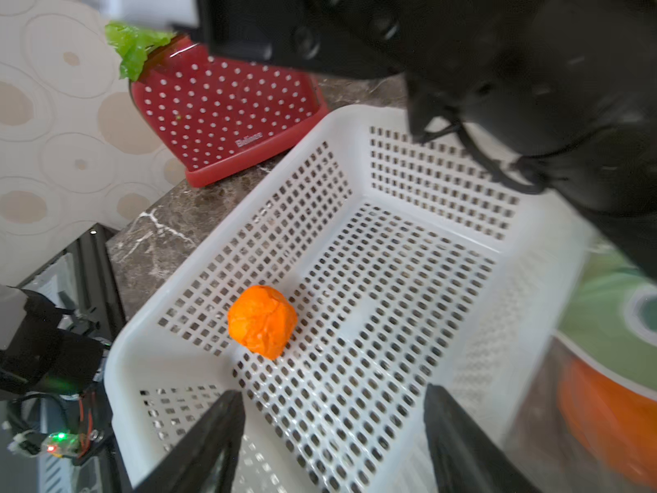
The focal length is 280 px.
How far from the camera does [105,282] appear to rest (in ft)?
1.502

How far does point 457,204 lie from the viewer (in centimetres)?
28.6

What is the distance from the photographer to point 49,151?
47.0cm

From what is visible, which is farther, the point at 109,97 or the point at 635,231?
the point at 109,97

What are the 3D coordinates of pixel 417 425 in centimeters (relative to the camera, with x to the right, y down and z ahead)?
(7.7, 14.3, 23.4)

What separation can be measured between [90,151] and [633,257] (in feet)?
2.289

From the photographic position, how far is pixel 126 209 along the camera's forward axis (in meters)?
0.582

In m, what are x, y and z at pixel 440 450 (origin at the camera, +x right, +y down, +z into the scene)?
(0.034, 0.057, 0.082)

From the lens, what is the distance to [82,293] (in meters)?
0.456

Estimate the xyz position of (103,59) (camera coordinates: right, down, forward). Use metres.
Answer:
(-0.363, -0.281, 0.450)

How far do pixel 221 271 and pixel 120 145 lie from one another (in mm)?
403

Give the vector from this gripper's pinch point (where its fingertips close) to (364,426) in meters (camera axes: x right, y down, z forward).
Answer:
(0.030, 0.100, 0.152)

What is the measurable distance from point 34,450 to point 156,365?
240 millimetres

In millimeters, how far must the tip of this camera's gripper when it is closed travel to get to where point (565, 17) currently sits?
130

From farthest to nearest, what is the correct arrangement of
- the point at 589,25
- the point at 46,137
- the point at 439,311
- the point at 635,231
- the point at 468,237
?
the point at 46,137, the point at 468,237, the point at 439,311, the point at 635,231, the point at 589,25

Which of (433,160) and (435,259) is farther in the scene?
(435,259)

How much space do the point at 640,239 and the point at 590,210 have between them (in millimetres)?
22

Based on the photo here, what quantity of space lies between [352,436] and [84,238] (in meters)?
0.605

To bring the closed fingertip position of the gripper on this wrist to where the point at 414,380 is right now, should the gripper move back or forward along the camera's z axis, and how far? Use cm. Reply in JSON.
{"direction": "forward", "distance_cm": 15.6}

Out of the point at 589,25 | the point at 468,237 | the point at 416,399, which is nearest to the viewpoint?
the point at 589,25

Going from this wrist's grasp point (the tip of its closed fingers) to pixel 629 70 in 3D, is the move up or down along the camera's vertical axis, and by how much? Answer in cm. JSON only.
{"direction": "up", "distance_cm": 10.1}

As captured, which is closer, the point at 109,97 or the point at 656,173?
the point at 656,173

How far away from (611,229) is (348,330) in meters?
0.218

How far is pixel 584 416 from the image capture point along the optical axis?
20.4cm

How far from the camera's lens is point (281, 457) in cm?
24.8

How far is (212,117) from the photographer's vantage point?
0.415 m

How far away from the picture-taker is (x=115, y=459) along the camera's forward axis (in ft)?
0.995
